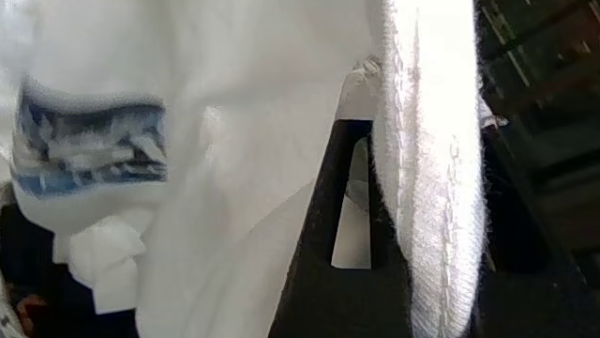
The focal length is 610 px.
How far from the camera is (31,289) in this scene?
61.0 cm

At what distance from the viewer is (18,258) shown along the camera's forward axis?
0.598 m

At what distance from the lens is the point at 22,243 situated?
60.1cm

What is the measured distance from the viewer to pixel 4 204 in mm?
596
